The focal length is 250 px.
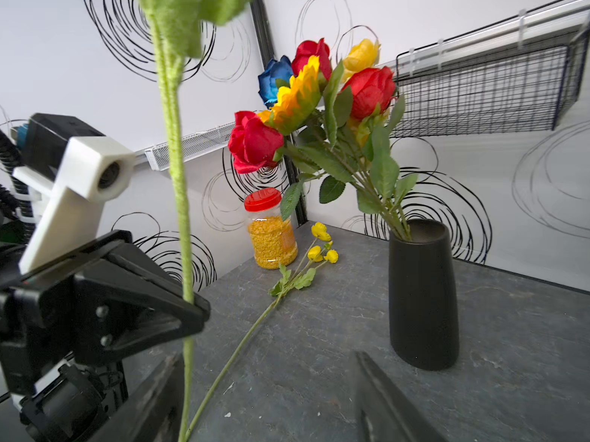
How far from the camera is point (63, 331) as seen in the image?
14.0cm

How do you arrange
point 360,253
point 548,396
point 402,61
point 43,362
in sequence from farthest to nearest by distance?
point 360,253, point 402,61, point 548,396, point 43,362

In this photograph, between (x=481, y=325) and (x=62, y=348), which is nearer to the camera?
(x=62, y=348)

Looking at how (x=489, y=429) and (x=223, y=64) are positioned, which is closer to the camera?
(x=489, y=429)

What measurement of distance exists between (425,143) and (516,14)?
9.48 inches

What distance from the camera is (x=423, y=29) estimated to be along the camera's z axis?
535 mm

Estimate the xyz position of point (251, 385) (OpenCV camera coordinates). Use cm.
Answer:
(-8.0, 27.4, 44.4)

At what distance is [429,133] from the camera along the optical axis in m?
0.610

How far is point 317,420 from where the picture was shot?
0.383m

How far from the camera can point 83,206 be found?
0.483 ft

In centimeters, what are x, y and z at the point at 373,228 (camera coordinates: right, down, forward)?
(24.0, 2.2, 83.0)

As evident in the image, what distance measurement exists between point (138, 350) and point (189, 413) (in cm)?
35.7

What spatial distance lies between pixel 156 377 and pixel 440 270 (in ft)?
1.216

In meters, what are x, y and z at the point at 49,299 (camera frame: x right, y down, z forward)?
(-0.133, 0.040, 0.121)

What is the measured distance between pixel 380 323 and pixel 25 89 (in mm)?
852

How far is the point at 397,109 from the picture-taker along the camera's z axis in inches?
13.78

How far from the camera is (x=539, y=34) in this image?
41.4 centimetres

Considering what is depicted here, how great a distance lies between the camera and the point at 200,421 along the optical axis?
1.318 ft

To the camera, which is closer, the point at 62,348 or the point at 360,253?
the point at 62,348

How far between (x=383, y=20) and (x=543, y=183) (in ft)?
1.430

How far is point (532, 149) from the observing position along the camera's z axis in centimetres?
51.1

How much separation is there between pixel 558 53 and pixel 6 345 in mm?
690

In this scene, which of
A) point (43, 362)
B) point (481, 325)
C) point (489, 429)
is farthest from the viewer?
point (481, 325)
